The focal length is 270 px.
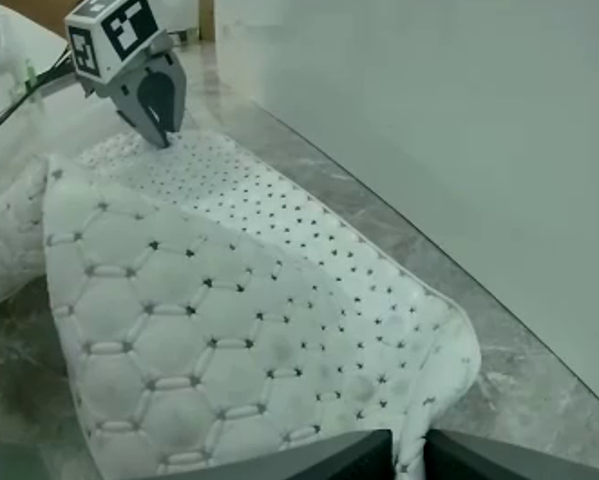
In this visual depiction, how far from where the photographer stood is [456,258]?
203mm

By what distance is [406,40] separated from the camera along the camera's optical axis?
191mm

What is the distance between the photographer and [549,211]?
122mm

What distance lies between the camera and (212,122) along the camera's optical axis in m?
0.47

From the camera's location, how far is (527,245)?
0.460 feet

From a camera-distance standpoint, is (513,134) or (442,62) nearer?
(513,134)

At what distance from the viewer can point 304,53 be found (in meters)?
0.33

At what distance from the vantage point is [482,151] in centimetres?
15.8

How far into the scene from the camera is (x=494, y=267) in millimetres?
169

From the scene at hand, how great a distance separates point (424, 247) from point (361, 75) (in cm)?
17.7

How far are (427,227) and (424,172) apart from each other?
48mm

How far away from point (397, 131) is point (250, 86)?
39.4cm

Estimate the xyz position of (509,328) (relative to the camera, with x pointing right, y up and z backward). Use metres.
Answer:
(0.151, -0.062, -0.152)

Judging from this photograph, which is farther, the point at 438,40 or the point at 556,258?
the point at 438,40

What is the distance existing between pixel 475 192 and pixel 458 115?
0.06m

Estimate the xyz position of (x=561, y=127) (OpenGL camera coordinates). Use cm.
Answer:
(13.5, 7.3, -10.4)

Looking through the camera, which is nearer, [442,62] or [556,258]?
[556,258]

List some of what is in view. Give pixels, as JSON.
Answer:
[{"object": "mat", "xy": [228, 308]}]
